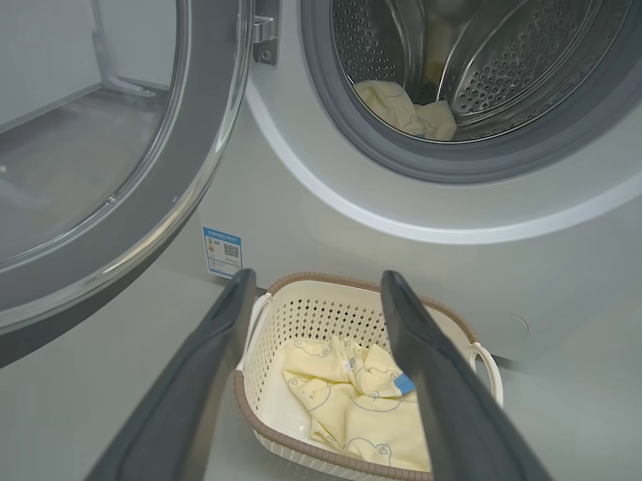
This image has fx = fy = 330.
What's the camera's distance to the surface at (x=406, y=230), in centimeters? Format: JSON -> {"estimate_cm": 43.4}
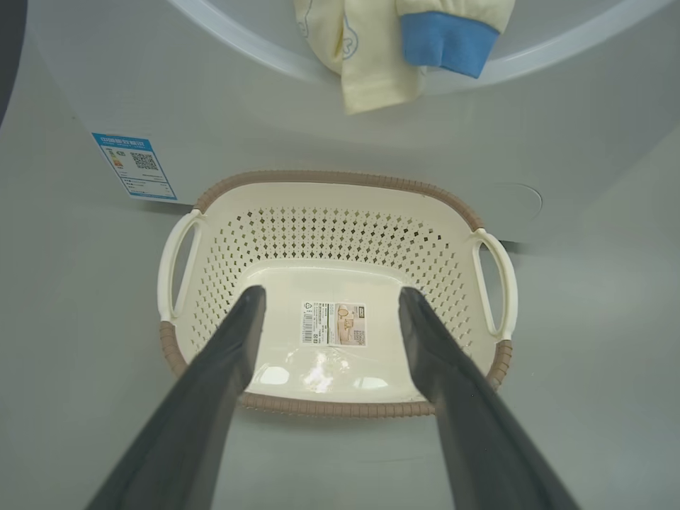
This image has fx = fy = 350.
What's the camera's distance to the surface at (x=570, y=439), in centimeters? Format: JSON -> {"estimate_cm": 39.4}
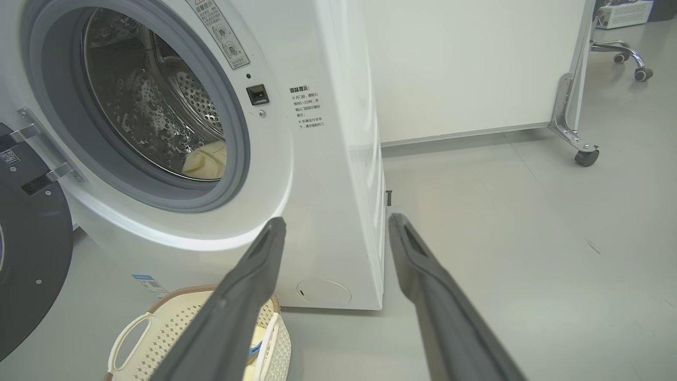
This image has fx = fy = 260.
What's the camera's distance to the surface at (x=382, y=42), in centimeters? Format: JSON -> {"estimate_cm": 76.2}
